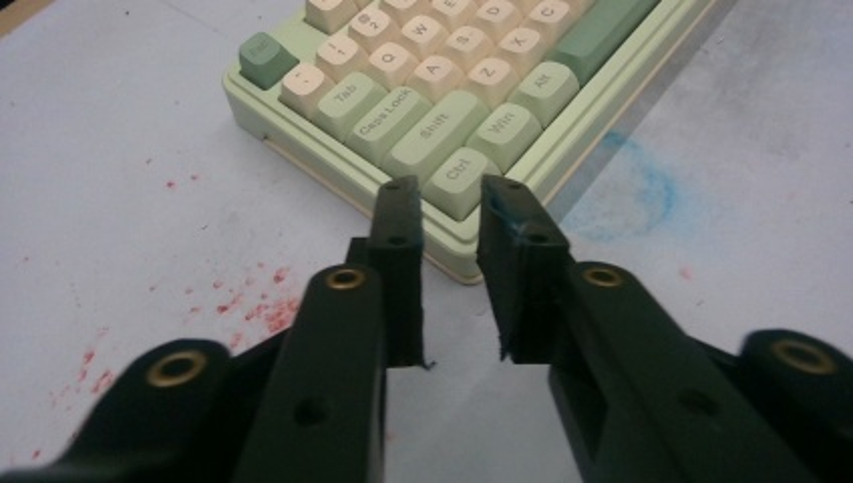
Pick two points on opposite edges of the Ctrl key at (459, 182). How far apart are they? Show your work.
True size ≈ 2.2 cm
Edge pixels: (440, 208), (482, 154)
Apparent size = √((482 − 440)² + (208 − 154)²) = 68 px
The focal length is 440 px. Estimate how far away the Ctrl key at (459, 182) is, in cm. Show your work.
Depth = focal length × true size / apparent size = 440 × 2.2 / 68 = 14.2 cm
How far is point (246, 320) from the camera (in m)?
0.16
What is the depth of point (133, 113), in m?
0.23
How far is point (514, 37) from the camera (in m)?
0.17
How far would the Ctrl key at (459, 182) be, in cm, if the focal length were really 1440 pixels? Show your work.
Depth = focal length × true size / apparent size = 1440 × 2.2 / 68 = 46.6 cm
